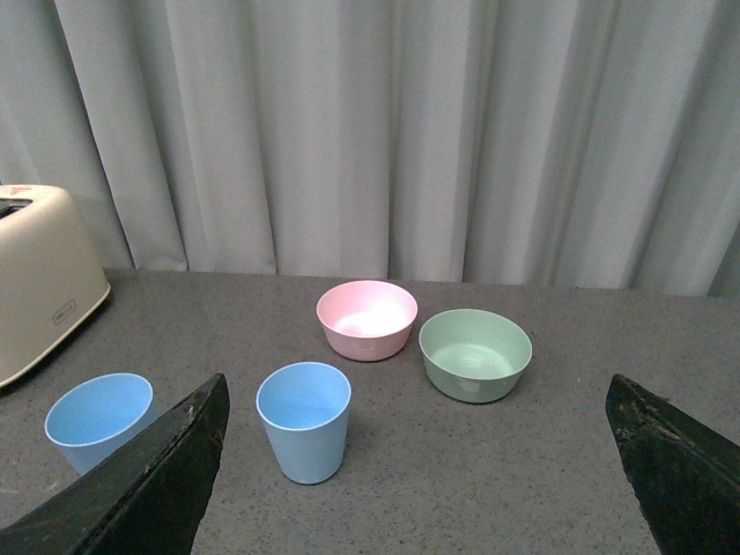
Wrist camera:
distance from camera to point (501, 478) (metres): 0.40
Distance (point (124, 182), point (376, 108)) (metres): 0.35
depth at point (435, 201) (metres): 0.63
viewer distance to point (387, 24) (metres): 0.53
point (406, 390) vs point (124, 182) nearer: point (406, 390)
